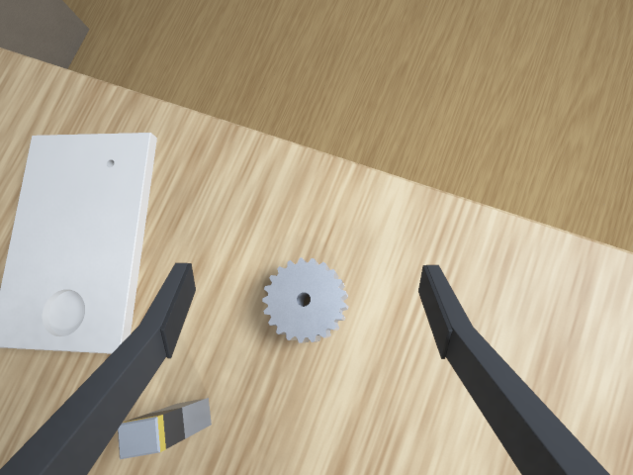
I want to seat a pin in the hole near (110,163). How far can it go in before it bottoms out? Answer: 0.2 inches
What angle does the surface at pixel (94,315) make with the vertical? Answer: 90°
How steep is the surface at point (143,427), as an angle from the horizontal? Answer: 0°
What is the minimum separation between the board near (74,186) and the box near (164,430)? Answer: 1.7 inches
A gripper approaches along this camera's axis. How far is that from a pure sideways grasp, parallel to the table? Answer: 75°
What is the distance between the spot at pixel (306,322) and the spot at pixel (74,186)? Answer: 7.1 inches
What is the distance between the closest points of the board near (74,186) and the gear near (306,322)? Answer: 3.4 inches
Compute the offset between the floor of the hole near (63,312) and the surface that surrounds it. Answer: 0.2 inches
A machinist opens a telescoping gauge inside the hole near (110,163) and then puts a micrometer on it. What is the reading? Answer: 0.2 inches
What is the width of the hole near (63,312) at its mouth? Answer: 1.1 inches
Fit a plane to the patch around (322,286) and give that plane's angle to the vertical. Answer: 90°
